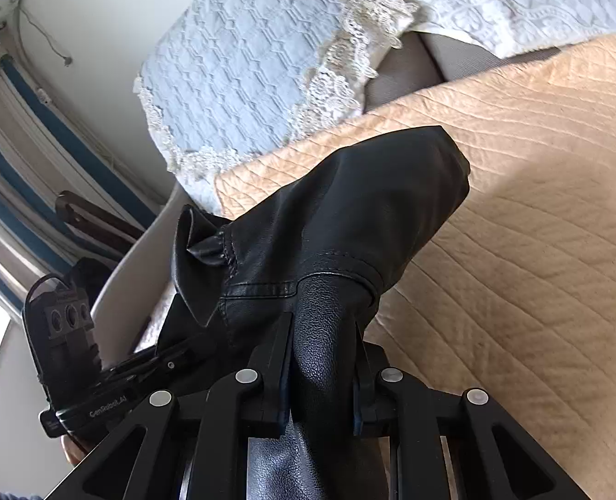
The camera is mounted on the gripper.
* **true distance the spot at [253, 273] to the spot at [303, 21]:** 44 cm
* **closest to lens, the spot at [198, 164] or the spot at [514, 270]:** the spot at [514, 270]
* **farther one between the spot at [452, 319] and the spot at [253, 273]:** the spot at [452, 319]
